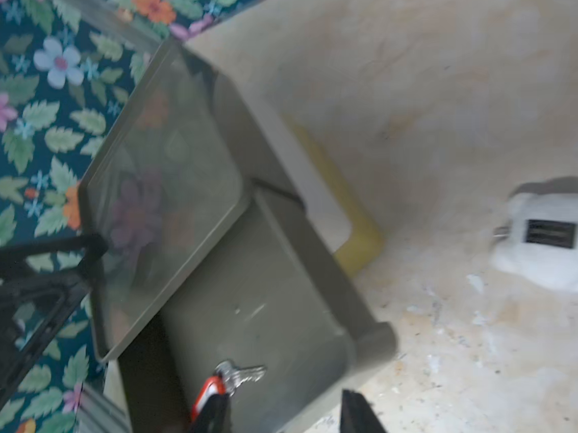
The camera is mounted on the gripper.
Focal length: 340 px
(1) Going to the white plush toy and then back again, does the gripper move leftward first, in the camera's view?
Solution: No.
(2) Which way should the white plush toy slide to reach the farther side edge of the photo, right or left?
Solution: Left.
